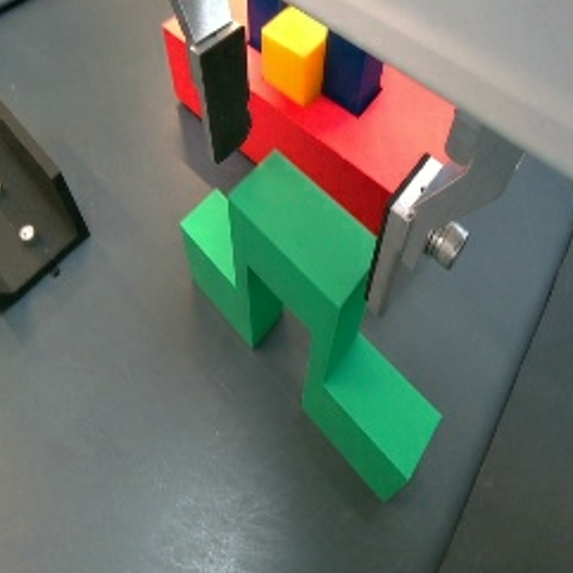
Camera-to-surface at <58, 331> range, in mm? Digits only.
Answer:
237
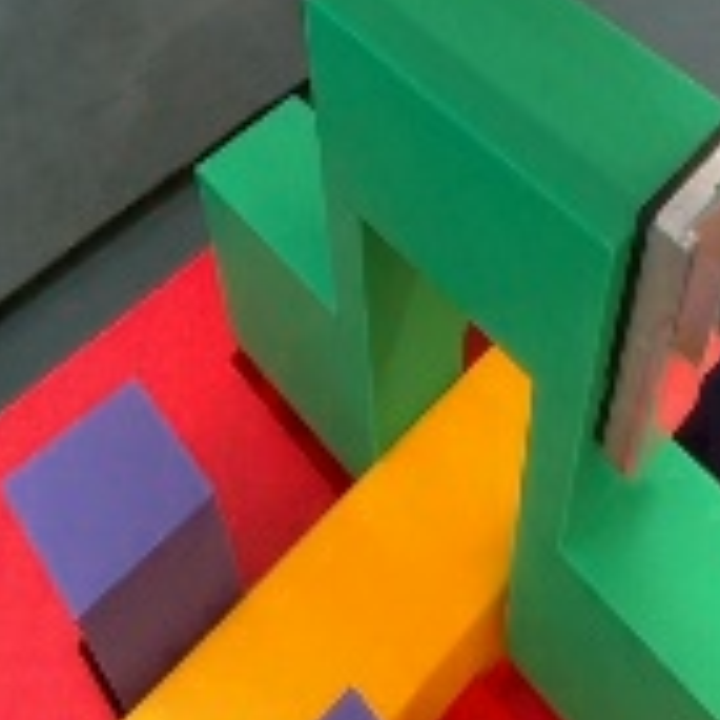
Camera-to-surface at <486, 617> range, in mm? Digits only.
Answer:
178
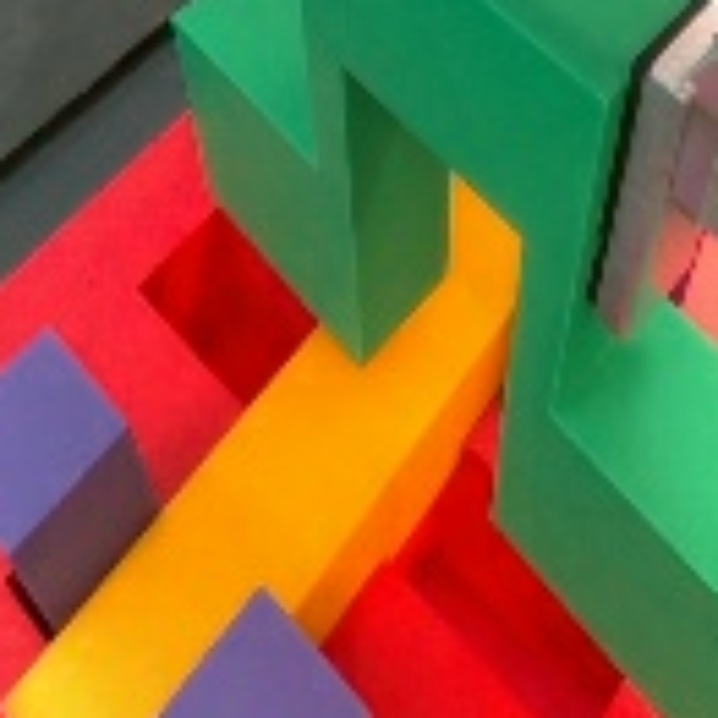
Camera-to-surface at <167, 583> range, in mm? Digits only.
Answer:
198
